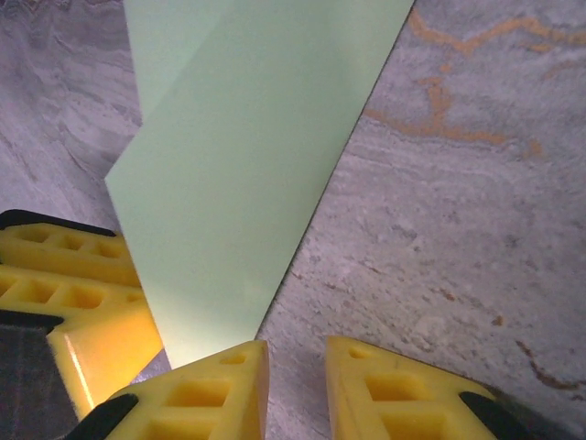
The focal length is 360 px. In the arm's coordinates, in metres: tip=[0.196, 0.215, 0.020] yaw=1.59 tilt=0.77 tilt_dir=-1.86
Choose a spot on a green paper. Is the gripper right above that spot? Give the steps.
Green paper: at (216, 187)
Where the gripper would land: (315, 344)
Error right in the picture ≈ -0.035 m
Error up in the picture ≈ 0.042 m
Picture right, in the arm's axes = (cos(yaw), sin(yaw)) = (cos(1.59), sin(1.59)) = (-0.019, 1.000)
Picture up, in the arm's axes = (-sin(yaw), cos(yaw)) = (-1.000, -0.019)
Move = error right · picture right + error up · picture up = -0.035 · (-0.019, 1.000) + 0.042 · (-1.000, -0.019) = (-0.041, -0.036) m
New position = tip + move = (0.196, 0.215) + (-0.041, -0.036) = (0.155, 0.179) m
Length of the move = √((-0.041)² + (-0.036)²) = 0.055 m
Lined up (within 0.02 m)? 0.055 ≥ 0.02, so no
